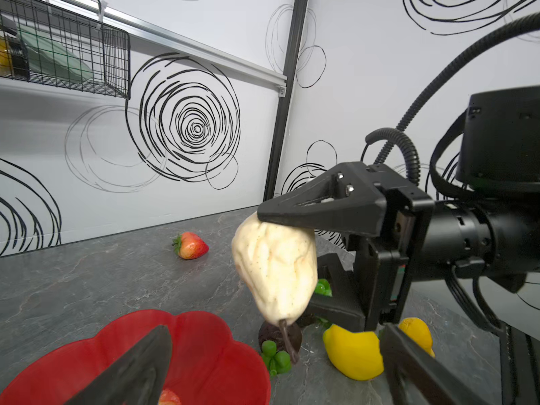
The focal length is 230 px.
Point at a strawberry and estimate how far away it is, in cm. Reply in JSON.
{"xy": [189, 245], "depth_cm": 48.1}
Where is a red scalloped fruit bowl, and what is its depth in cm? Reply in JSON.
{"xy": [216, 369], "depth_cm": 28.2}
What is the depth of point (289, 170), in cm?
85.8
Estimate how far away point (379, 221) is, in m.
0.128
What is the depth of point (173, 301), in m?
0.394
